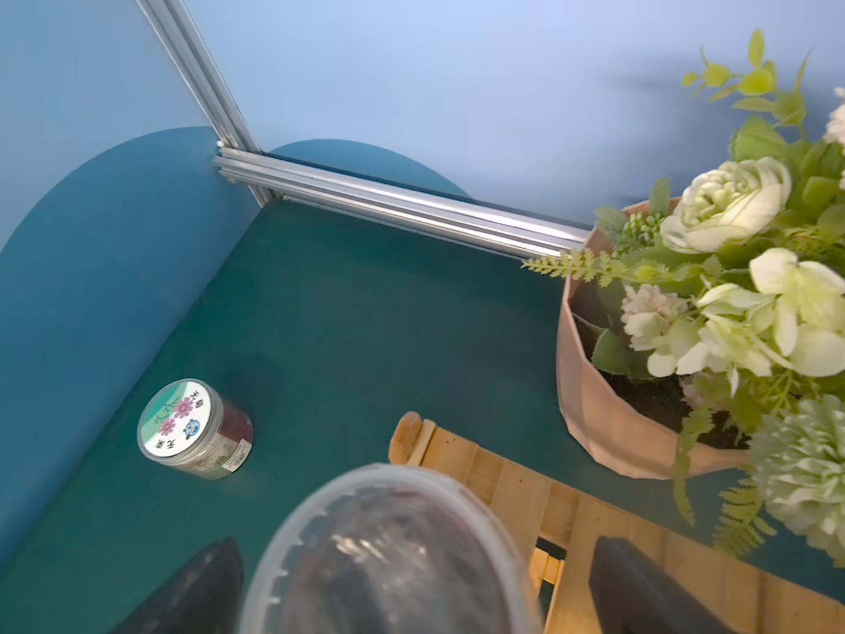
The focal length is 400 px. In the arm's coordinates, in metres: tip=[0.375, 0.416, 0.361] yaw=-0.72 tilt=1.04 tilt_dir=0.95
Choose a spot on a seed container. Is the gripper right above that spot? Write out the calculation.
Seed container: pixel (388, 600)
Going straight down, the gripper lands at: (413, 569)
Offset right in the image ≈ -0.005 m
Offset up in the image ≈ -0.006 m
Image right, in the arm's axes = (cos(yaw), sin(yaw)) = (cos(-0.72), sin(-0.72)) = (0.752, -0.659)
Image up, in the arm's axes = (-sin(yaw), cos(yaw)) = (0.659, 0.752)
Move = offset right × image right + offset up × image up = -0.005 × (0.752, -0.659) + (-0.006) × (0.659, 0.752) = (-0.008, -0.001) m
New position = tip + move = (0.375, 0.416) + (-0.008, -0.001) = (0.367, 0.415) m
Length of the move = √((-0.008)² + (-0.001)²) = 0.008 m
Lined up (within 0.02 m)? 0.008 < 0.02, so yes
